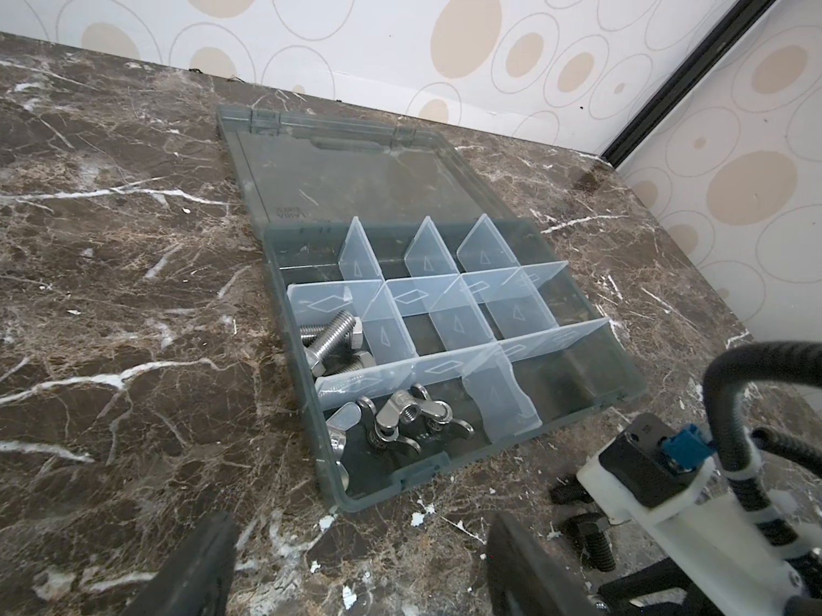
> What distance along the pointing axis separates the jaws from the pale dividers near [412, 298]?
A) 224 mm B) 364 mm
A
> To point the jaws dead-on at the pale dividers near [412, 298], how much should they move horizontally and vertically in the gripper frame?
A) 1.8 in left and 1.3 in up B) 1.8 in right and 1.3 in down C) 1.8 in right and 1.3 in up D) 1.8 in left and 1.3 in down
B
